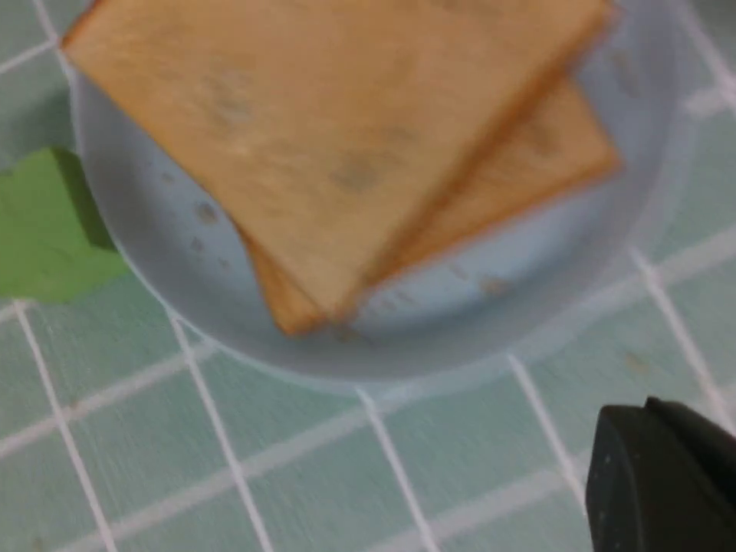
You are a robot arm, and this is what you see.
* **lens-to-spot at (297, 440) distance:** 22.2 cm
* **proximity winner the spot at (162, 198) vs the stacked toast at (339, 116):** the stacked toast at (339, 116)
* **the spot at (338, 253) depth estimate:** 19.5 cm
